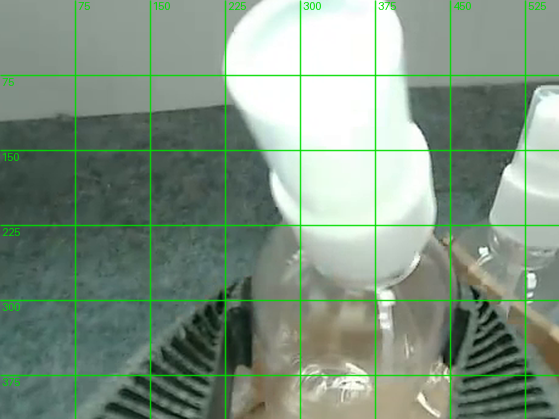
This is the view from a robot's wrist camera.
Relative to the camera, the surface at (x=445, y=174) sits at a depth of 31.5 cm.
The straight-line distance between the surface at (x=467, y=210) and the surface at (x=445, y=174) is 2.8 cm.
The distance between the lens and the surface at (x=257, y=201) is 30.2 cm.
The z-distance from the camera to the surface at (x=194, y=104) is 35.5 cm.
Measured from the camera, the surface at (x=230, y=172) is 31.7 cm away.
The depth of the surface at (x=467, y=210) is 29.7 cm.
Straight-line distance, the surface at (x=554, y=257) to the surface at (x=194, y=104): 25.4 cm.
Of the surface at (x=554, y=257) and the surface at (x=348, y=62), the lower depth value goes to the surface at (x=348, y=62).
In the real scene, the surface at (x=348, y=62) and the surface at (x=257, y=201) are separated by 24.6 cm, point to point.
